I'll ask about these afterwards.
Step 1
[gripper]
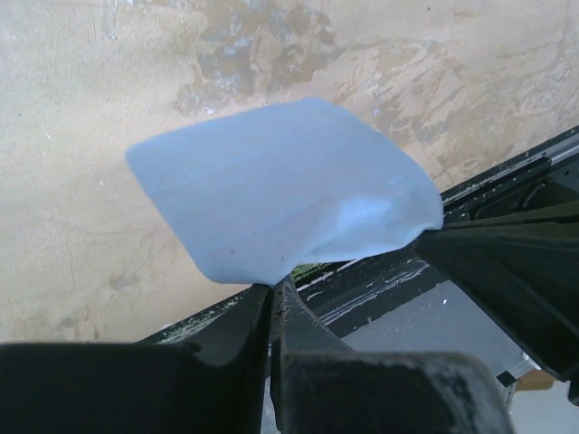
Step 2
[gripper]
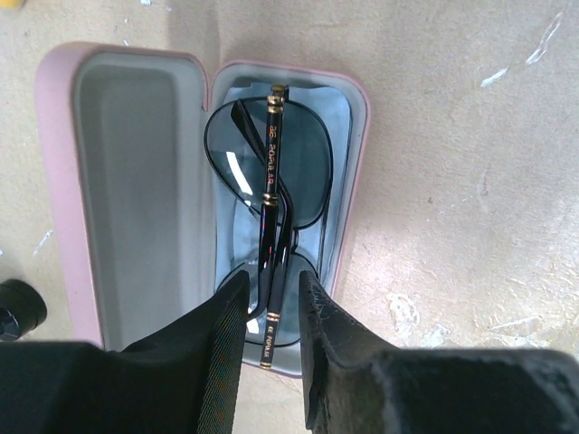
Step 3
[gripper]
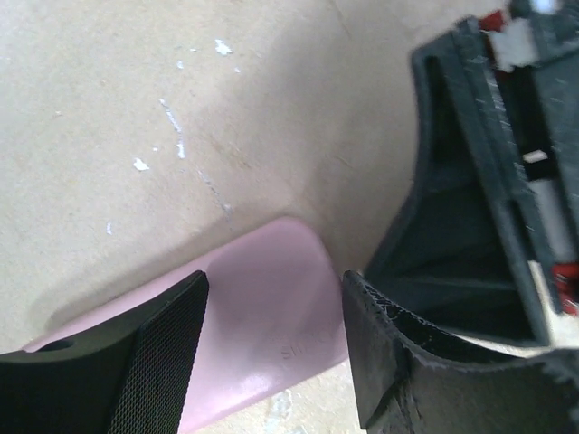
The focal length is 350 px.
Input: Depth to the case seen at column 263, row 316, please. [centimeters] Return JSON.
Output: {"answer_cm": 15.5}
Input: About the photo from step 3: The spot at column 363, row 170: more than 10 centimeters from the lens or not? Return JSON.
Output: {"answer": true}
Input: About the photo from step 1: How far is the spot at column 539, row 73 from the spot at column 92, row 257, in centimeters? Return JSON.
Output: {"answer_cm": 46.1}
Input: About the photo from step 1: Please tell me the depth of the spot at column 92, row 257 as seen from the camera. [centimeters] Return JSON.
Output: {"answer_cm": 27.2}
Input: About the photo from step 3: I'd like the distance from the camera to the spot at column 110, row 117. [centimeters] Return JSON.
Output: {"answer_cm": 17.4}
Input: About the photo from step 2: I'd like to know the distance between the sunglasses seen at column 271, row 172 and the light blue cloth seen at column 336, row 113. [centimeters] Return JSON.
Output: {"answer_cm": 3.8}
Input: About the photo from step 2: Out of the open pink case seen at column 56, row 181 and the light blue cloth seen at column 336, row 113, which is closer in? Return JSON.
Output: {"answer": "open pink case"}
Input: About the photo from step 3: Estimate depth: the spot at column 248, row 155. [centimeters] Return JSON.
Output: {"answer_cm": 18.0}
